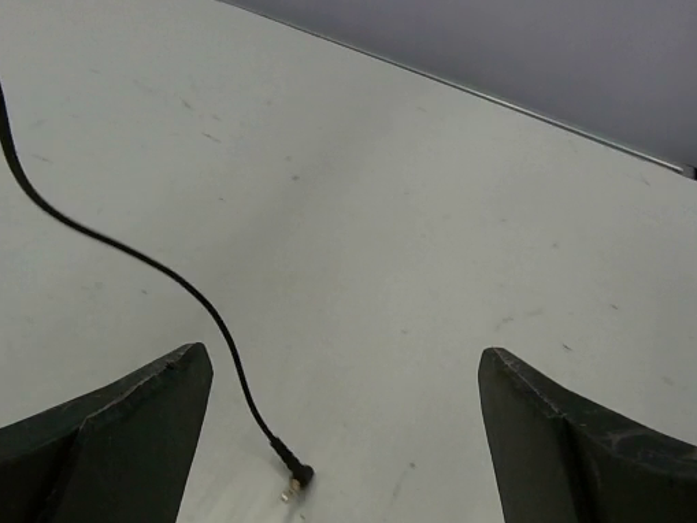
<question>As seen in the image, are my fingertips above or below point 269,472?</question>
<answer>above</answer>
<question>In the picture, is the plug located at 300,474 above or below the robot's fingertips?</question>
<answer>below</answer>
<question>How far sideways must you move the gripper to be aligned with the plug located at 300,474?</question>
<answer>left: 20 millimeters</answer>
